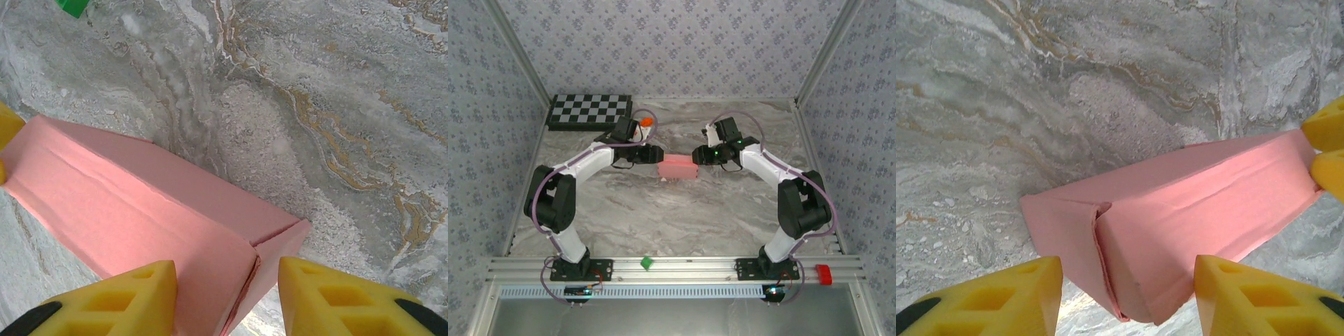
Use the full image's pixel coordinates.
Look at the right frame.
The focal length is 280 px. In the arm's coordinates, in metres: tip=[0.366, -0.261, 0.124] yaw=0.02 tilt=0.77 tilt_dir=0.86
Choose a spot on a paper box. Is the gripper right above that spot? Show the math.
Paper box: pixel (1176, 217)
Where the gripper would land: (1127, 272)
Offset right in the image ≈ 0.021 m
Offset up in the image ≈ 0.018 m
Image right, in the arm's axes = (cos(yaw), sin(yaw)) = (cos(0.02), sin(0.02)) = (1.000, 0.020)
Image up, in the arm's axes = (-sin(yaw), cos(yaw)) = (-0.020, 1.000)
Move = offset right × image right + offset up × image up = 0.021 × (1.000, 0.020) + 0.018 × (-0.020, 1.000) = (0.021, 0.018) m
Goal = tip + move = (0.366, -0.261) + (0.021, 0.018) = (0.387, -0.243) m
Length of the move = √(0.021² + 0.018²) = 0.028 m
Lined up (within 0.02 m)? 0.028 ≥ 0.02, so no
